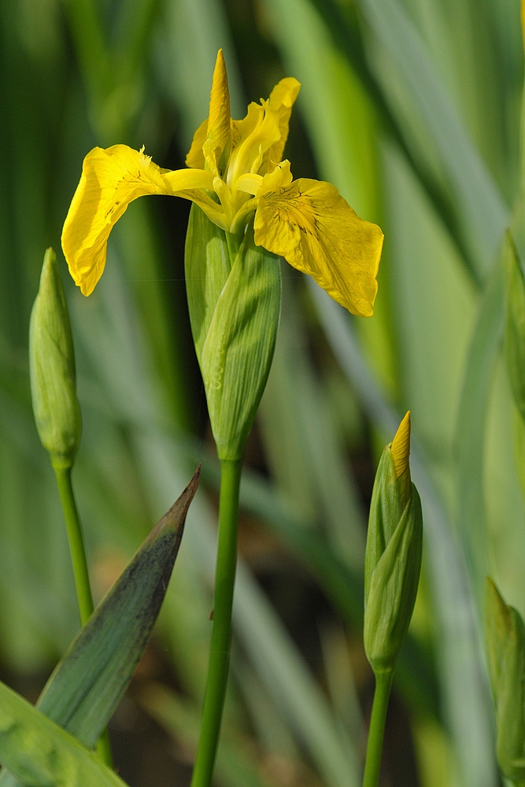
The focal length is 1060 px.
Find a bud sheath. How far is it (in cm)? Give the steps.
Position in the image: (392, 555)
Edge pixels: (382, 670), (408, 413)
Apparent size = sqrt((408 - 382)**2 + (670 - 413)**2) = 258 px
Actual size ~ 6.9 cm
Distance = focal length * actual size / apparent size = 1060 * 6.9 / 258 = 28.3 cm
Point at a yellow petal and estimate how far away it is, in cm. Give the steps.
Position in the image: (112, 201)
Edge pixels: (64, 255), (151, 160)
Apparent size = sqrt((151 - 64)**2 + (255 - 160)**2) = 129 px
Actual size ~ 3.4 cm
Distance = focal length * actual size / apparent size = 1060 * 3.4 / 129 = 27.9 cm
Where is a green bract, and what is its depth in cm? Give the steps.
Position in the image: (231, 323)
Edge pixels: (195, 205), (240, 458)
Apparent size = sqrt((240 - 195)**2 + (458 - 205)**2) = 257 px
Actual size ~ 7.0 cm
Distance = focal length * actual size / apparent size = 1060 * 7.0 / 257 = 28.9 cm
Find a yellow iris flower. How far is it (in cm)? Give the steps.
Position in the image: (234, 199)
Edge pixels: (83, 173), (378, 227)
Apparent size = sqrt((378 - 83)**2 + (227 - 173)**2) = 300 px
Actual size ~ 8.0 cm
Distance = focal length * actual size / apparent size = 1060 * 8.0 / 300 = 28.3 cm
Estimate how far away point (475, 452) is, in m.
0.40
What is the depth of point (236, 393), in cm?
28.9
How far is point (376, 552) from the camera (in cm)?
28.7
